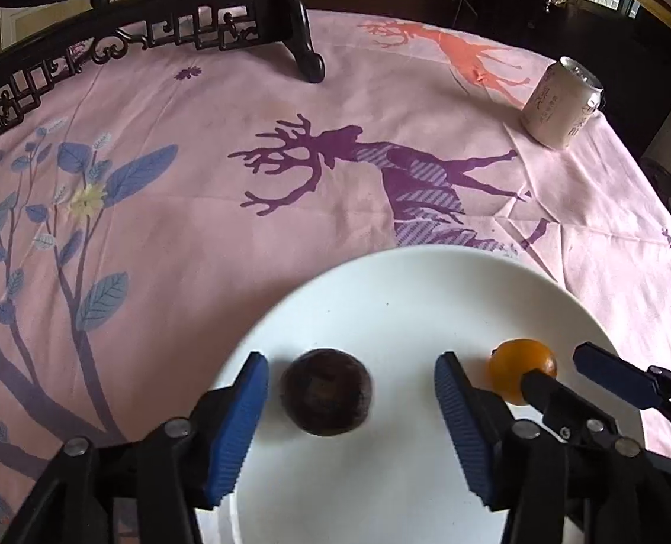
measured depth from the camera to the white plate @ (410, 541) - 14 centimeters.
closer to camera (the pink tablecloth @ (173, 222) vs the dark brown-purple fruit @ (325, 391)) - The dark brown-purple fruit.
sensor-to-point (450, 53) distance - 38 centimeters.
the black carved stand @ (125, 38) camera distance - 24 centimeters.
